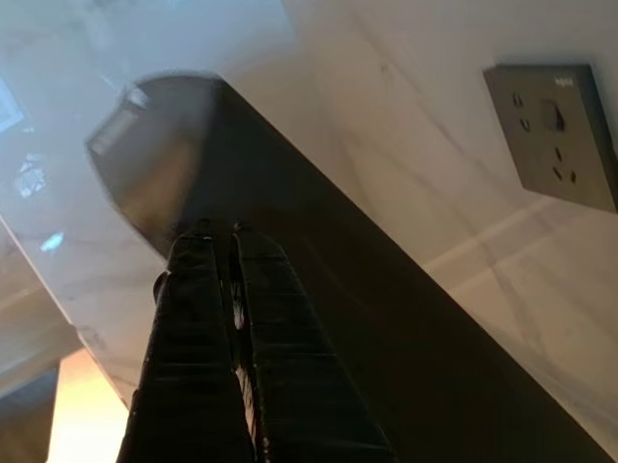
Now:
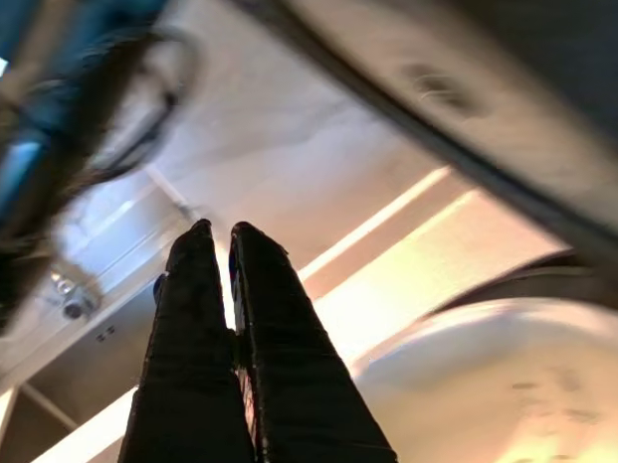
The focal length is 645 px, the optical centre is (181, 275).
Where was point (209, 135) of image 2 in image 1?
[108, 261]
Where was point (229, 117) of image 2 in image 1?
[128, 248]
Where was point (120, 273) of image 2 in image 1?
[0, 366]
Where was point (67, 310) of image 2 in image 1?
out of view
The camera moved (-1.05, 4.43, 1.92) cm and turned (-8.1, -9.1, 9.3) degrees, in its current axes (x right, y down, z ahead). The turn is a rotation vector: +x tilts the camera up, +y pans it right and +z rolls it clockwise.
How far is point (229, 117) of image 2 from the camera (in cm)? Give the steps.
Match in image 1: (128, 248)
Lens distortion: small
Corrected for the turn = (128, 248) rotated by (8.1, 9.1, -9.3) degrees = (219, 157)
Shift in y = 157 - 117 = 40 px
Pixels from centre = 157 - 275 = -118 px
Depth = (focal length * move down - pixels from centre * move ahead) / shift = (645 * 4.43 - (-118) * 1.92) / 40 = (2857.35 - (-226.56)) / 40 = 3083.91 / 40 = 77.1 cm
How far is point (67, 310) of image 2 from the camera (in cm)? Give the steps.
Match in image 1: out of view, so can't triangulate
Depth by eye: about 137.8 cm
